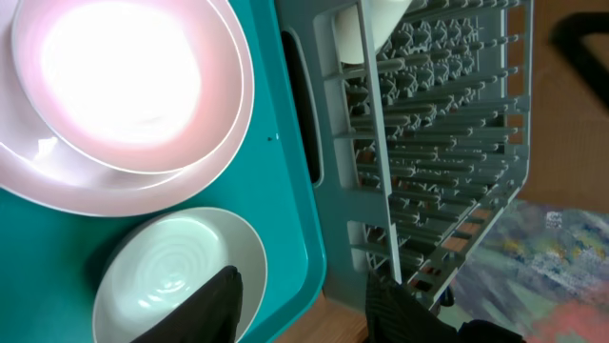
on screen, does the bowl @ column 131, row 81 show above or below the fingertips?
above
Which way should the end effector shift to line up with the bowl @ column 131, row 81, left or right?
left
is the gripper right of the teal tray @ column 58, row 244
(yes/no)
yes
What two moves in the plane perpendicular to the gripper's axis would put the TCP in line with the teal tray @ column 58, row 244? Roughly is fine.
6 in left / 2 in down
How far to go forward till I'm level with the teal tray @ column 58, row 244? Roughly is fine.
~3 in
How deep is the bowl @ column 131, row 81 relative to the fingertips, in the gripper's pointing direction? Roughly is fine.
~6 in
